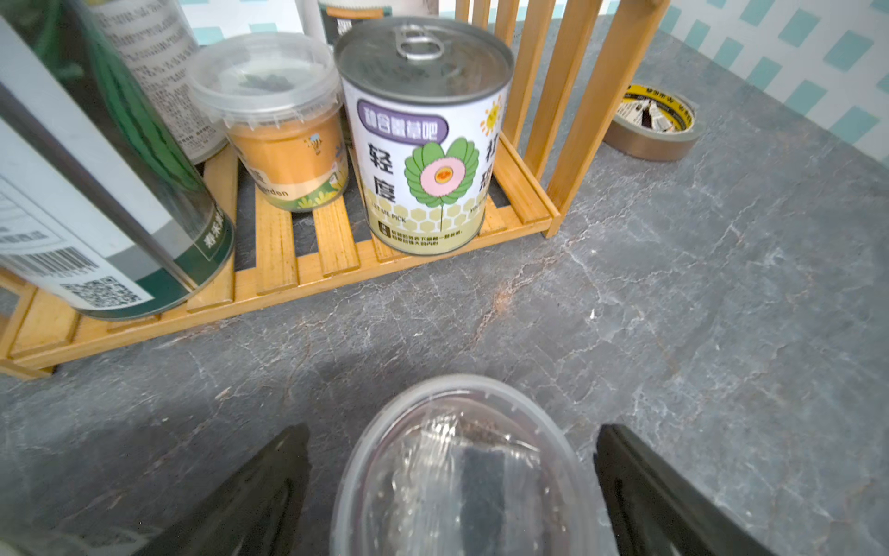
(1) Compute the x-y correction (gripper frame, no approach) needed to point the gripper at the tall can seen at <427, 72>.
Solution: 0.3 inches to the left; 3.8 inches up
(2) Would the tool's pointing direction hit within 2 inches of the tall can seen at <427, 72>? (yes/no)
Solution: no
